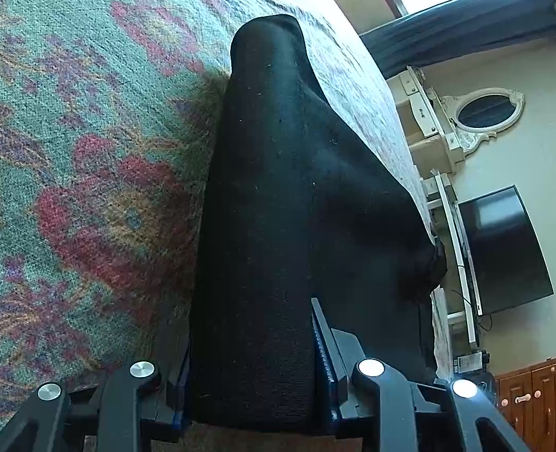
How big is the depth gap between the black television at (502,250) and the black pants at (281,214)? Tell me briefly. -> About 151.8 cm.
Taking depth into account, what's the distance between the black television at (502,250) and the black pants at (281,214)? Answer in a sentence. -> It's about 207.4 cm.
Answer this for the image: pixel (113,336) closer to the camera than pixel (424,178)? -> Yes.
From the camera, how far is pixel (241,353)? Tell me briefly. -> Close to 8.5 cm.
camera to pixel (324,71) distance pls
Answer in a sentence. -> It's about 47.3 cm away.
